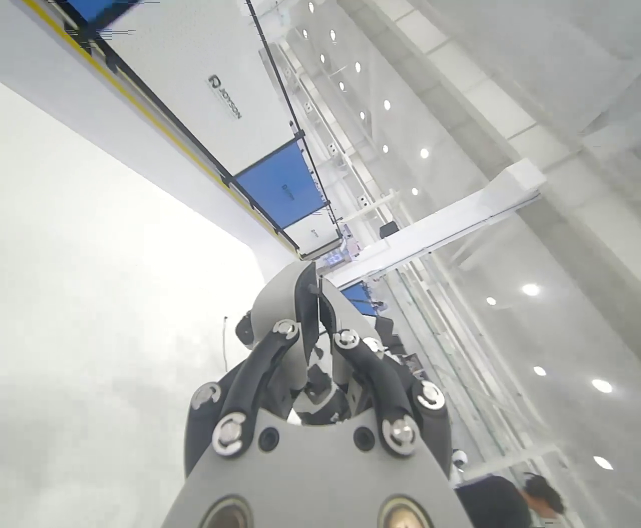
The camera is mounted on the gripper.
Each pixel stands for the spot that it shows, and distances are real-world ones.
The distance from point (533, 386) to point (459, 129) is 4.47 m.
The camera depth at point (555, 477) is 3.49 m.
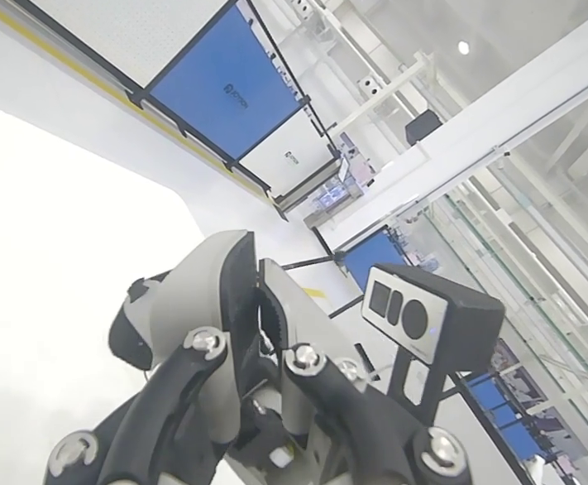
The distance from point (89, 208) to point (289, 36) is 5.60 m.
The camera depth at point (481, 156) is 3.32 m.
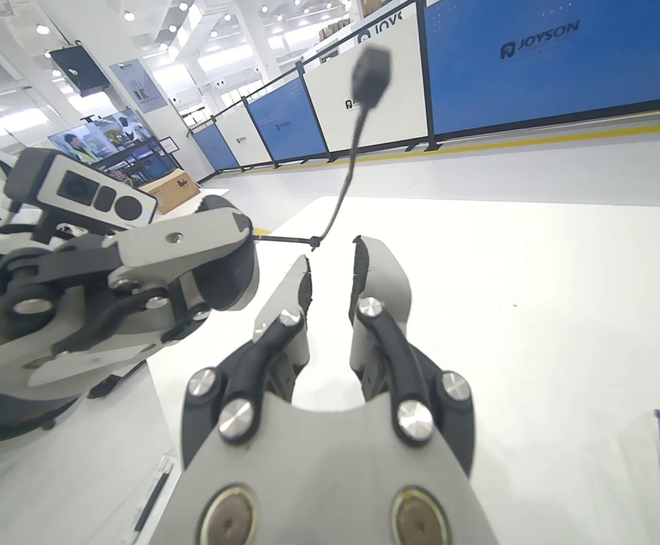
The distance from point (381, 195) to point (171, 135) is 4.00 m.
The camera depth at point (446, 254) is 0.37 m.
